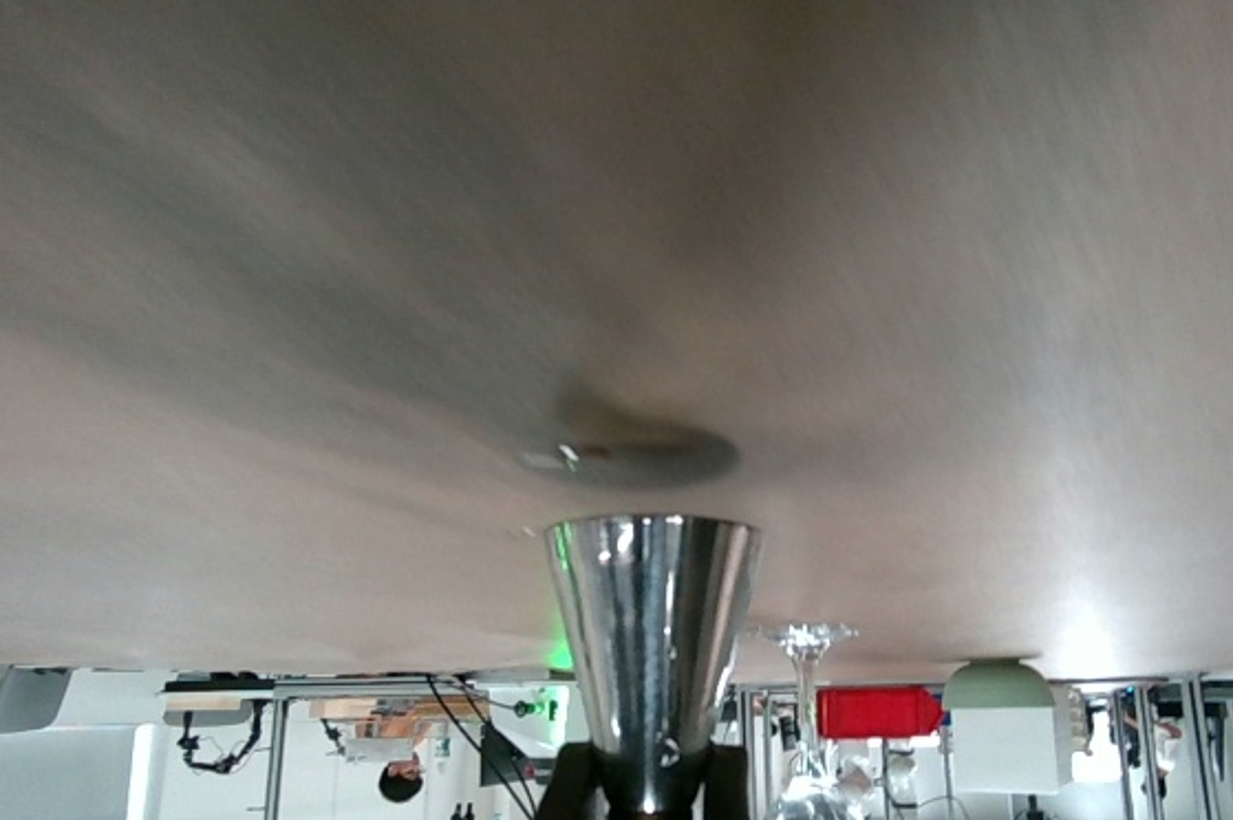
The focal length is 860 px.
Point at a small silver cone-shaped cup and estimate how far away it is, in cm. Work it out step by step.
Position in the image: (656, 587)
Edges: (652, 516), (652, 812)
Span in pixels = 812 - 516 = 296 px
Physical span ≈ 4.9 cm
Distance = focal length * physical span / span in pixels = 860 * 4.9 / 296 = 14.2 cm
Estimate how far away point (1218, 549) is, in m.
0.26
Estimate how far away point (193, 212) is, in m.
0.08
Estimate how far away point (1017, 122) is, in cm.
6.6
